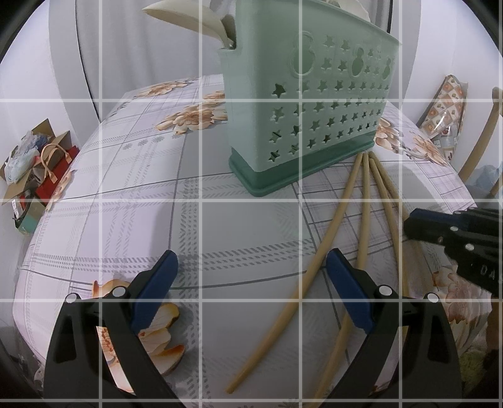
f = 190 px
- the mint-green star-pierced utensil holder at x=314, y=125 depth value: 13.4 centimeters
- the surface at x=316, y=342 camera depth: 8.3 centimeters
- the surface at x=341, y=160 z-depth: 18.7 centimeters
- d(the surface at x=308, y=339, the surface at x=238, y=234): 8.3 centimeters
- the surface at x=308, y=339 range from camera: 8.5 centimeters
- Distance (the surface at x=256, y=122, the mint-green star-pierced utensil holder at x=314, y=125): 5.2 centimeters
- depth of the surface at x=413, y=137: 24.5 centimeters
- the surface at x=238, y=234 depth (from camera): 13.2 centimeters
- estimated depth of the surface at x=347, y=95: 12.7 centimeters
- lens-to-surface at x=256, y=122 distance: 10.9 centimeters
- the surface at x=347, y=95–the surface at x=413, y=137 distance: 24.5 centimeters
